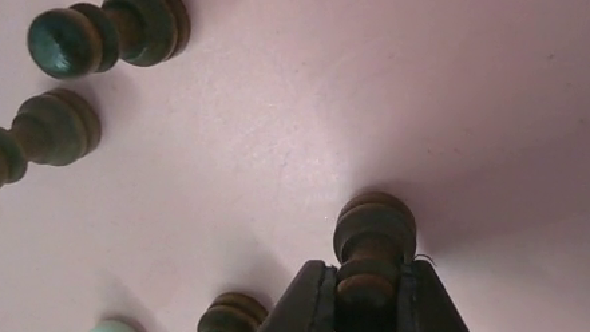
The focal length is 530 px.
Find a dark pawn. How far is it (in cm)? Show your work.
Position in the image: (141, 24)
Edges: (27, 42), (187, 17)
Size in pixels = √((187 - 27)² + (42 - 17)²) = 162 px
Physical size ≈ 2.8 cm
Depth = focal length × physical size / size in pixels = 530 × 2.8 / 162 = 9.2 cm
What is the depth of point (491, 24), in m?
0.09
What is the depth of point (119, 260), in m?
0.12
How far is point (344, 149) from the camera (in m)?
0.10
